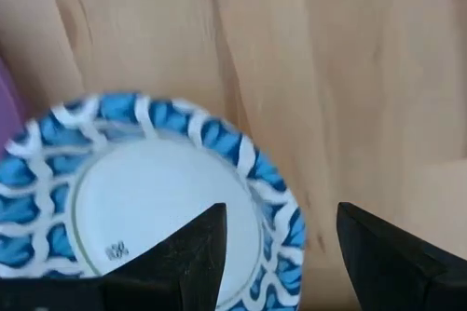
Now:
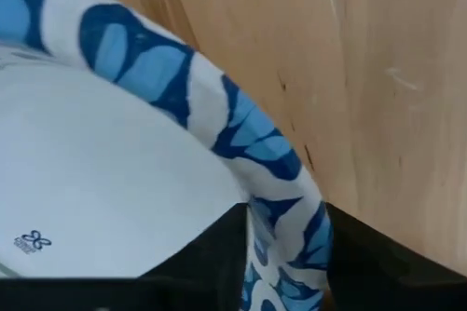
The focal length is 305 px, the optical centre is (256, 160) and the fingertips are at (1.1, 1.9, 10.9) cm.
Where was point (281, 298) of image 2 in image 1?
[279, 277]
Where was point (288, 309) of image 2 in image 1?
[283, 283]
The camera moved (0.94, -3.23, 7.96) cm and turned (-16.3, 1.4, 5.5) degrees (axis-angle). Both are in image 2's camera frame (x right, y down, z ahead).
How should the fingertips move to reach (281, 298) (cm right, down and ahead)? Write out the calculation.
Match in image 1: (279, 277)
Lens distortion: small
With the camera's turn undone = (279, 277) rotated by (16.3, -1.4, -5.5) degrees = (277, 183)
Parallax in y = 183 - 298 = -115 px
Pixels from centre = 183 - 160 = 23 px
Depth = (focal length · move down - pixels from centre · move ahead) / parallax = (305 · (-3.23) - 23 · 7.96) / (-115) = (-985.15 - 183.08) / (-115) = -1168.23 / (-115) = 10.2 cm
Right of the camera = (x - centre x) · depth / focal length = (281 - 256) · 10.2 / 305 = 0.8 cm
Down from the camera = (y - centre y) · depth / focal length = (298 - 160) · 10.2 / 305 = 4.6 cm
Offset = (right, down, depth) - fingertips = (0.8, 4.6, 10.2) - (1.1, 1.9, 10.9) = (-0.3, 2.7, -0.7) cm
Between the fingers? no
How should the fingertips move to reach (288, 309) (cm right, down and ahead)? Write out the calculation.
Match in image 1: (283, 283)
Lens distortion: small
With the camera's turn undone = (283, 283) rotated by (16.3, -1.4, -5.5) degrees = (281, 188)
Parallax in y = 188 - 309 = -121 px
Pixels from centre = 188 - 160 = 28 px
Depth = (focal length · move down - pixels from centre · move ahead) / parallax = (305 · (-3.23) - 28 · 7.96) / (-121) = (-985.15 - 222.88) / (-121) = -1208.03 / (-121) = 10.0 cm
Right of the camera = (x - centre x) · depth / focal length = (288 - 256) · 10.0 / 305 = 1.0 cm
Down from the camera = (y - centre y) · depth / focal length = (309 - 160) · 10.0 / 305 = 4.9 cm
Offset = (right, down, depth) - fingertips = (1.0, 4.9, 10.0) - (1.1, 1.9, 10.9) = (-0.1, 3.0, -0.9) cm
Between the fingers? no
